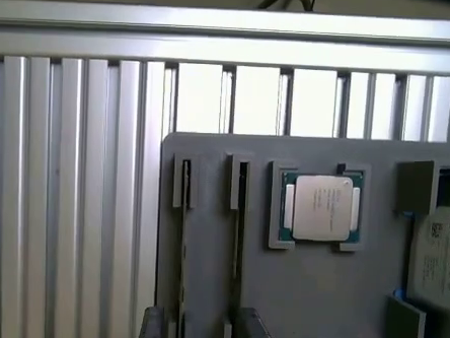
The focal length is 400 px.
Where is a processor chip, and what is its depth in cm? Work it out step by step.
Location: (323, 204)
Edges: (322, 176), (322, 241)
Size in the image = 241 - 176 = 65 px
True size ≈ 4.3 cm
Distance from the camera = focal length * true size / size in the image = 400 * 4.3 / 65 = 26.5 cm
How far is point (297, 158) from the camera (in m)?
0.272
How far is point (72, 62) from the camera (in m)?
0.276
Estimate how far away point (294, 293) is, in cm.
27.9
